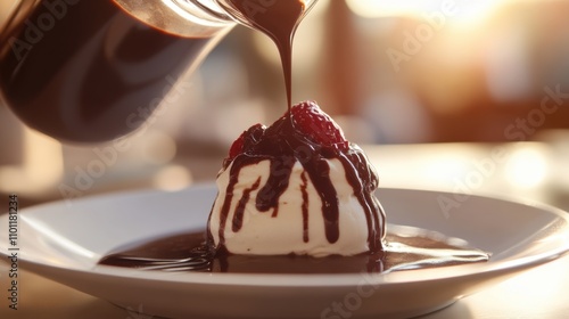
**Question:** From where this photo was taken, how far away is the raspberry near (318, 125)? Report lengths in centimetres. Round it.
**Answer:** 38 centimetres

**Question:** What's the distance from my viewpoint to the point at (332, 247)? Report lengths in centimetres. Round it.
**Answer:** 37 centimetres

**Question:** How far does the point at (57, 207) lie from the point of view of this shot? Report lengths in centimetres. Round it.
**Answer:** 41 centimetres

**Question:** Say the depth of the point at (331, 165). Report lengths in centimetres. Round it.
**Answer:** 38 centimetres

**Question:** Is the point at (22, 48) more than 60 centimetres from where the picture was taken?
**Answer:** nope

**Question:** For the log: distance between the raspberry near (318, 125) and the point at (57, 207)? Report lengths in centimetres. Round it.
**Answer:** 10 centimetres

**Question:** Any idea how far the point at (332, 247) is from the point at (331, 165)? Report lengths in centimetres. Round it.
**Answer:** 3 centimetres

